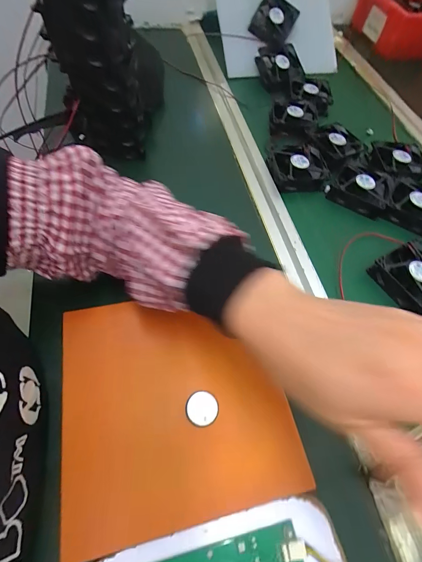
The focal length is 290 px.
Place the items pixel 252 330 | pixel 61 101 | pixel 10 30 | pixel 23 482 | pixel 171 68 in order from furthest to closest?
pixel 171 68
pixel 61 101
pixel 10 30
pixel 23 482
pixel 252 330

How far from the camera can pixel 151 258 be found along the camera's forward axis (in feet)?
0.709

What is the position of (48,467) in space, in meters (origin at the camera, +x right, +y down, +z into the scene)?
(-0.140, 0.161, 0.247)

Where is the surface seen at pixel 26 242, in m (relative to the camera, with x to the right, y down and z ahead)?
(-0.142, -0.030, 0.221)

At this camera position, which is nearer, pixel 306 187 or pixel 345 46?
pixel 306 187

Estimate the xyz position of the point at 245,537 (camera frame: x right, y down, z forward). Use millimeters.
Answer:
(27, 200, 223)

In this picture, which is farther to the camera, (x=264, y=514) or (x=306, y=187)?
(x=306, y=187)

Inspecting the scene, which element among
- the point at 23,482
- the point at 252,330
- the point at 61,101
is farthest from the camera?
the point at 61,101

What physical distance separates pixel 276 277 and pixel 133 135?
0.331m

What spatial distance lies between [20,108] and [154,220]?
0.309 m

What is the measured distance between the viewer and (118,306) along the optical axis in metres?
0.303

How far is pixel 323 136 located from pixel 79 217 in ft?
1.402

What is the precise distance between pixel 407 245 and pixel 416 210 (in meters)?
0.072

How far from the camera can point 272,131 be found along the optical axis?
20.19 inches

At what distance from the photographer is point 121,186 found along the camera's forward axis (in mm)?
260

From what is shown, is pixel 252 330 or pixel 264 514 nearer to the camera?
pixel 252 330

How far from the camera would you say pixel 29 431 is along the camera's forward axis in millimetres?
226

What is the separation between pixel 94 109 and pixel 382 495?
1.762 ft

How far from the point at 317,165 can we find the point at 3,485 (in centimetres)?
51.9

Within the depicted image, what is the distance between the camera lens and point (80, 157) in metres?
0.245

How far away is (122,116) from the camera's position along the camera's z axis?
38.6 centimetres

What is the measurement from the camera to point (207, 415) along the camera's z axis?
0.846 ft

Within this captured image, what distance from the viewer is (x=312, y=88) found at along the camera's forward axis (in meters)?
0.546
